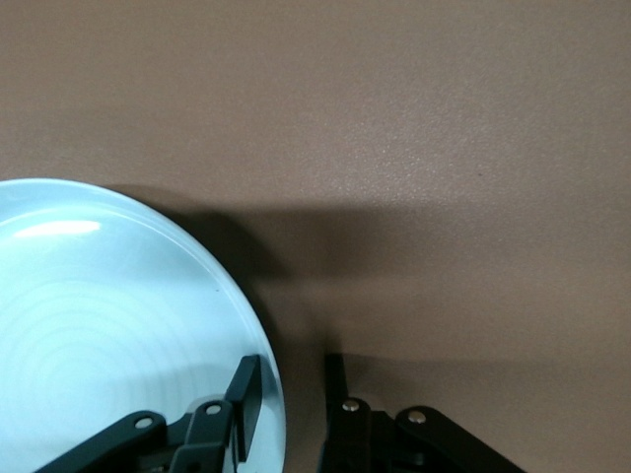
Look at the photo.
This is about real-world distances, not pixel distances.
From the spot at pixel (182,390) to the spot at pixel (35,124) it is 12.5 cm.
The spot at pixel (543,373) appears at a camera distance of 14.7 cm.
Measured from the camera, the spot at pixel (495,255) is 14.5 cm away.
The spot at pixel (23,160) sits 15.8 cm from the camera.
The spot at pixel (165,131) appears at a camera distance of 15.2 cm.
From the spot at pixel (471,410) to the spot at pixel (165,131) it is 16.6 cm.
